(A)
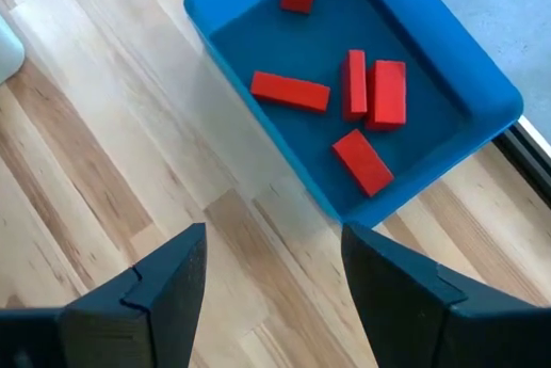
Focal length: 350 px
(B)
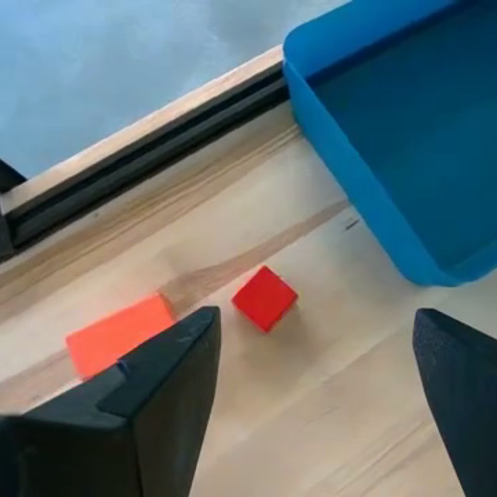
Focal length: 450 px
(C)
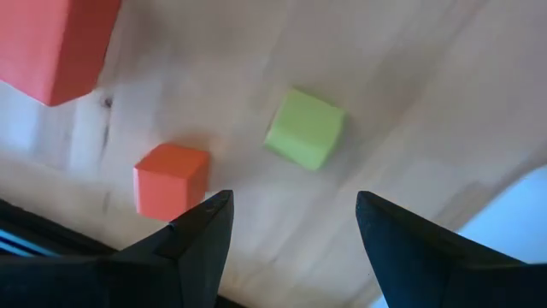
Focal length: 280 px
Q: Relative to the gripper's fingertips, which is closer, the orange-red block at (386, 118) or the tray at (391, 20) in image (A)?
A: The orange-red block
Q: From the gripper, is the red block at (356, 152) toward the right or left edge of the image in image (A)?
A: Right
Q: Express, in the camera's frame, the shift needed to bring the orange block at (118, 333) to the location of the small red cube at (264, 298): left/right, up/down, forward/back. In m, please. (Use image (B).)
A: 0.084 m right; 0.019 m up; 0.010 m forward
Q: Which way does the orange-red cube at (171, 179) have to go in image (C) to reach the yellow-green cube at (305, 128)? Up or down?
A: Up
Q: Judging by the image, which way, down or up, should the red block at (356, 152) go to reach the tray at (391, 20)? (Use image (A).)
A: Up
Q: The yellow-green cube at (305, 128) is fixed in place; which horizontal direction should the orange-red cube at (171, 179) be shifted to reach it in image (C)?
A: Right
